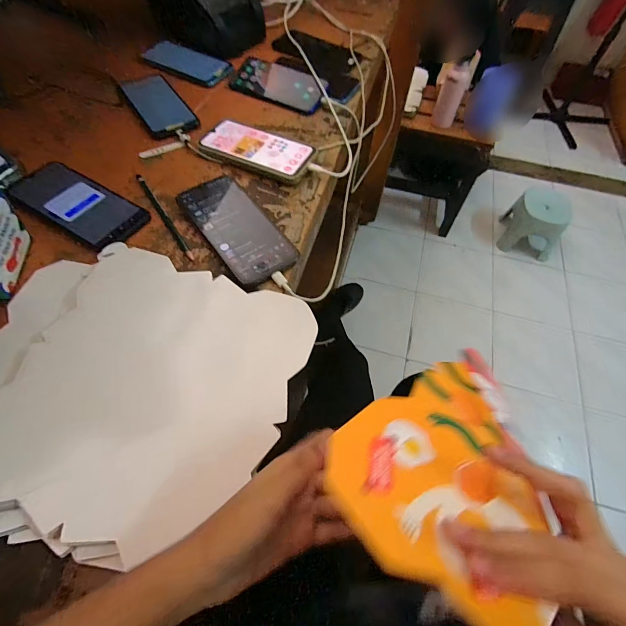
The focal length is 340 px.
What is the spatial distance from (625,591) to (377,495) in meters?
0.11

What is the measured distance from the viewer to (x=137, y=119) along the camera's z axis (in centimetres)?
52.6

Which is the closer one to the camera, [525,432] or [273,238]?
[273,238]

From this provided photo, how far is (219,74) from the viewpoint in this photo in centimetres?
58.9

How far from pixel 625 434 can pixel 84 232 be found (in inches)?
62.67

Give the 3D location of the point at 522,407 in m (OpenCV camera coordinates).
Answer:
(0.707, 0.319, 1.128)

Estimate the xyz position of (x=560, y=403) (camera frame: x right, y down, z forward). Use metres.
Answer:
(0.839, 0.307, 1.131)

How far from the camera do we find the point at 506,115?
2.13 metres

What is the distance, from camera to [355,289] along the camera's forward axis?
3.632ft

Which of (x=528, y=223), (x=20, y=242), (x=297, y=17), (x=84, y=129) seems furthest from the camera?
(x=528, y=223)

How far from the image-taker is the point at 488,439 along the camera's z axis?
214mm

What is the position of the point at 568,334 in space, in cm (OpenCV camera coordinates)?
(97.0, 8.2, 126.4)

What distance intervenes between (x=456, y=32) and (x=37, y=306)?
1.54m

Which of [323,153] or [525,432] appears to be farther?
[525,432]

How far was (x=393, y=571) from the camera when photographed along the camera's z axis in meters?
0.16

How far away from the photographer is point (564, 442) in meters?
1.10

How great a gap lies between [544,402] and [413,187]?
3.614ft

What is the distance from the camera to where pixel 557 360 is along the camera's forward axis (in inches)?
49.35

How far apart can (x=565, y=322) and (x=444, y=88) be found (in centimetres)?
101.1

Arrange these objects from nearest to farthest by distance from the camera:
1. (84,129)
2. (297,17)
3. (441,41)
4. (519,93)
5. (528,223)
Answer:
(84,129)
(297,17)
(441,41)
(528,223)
(519,93)

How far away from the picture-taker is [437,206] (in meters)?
1.60

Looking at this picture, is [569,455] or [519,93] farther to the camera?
[519,93]

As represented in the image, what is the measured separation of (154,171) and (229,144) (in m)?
0.11
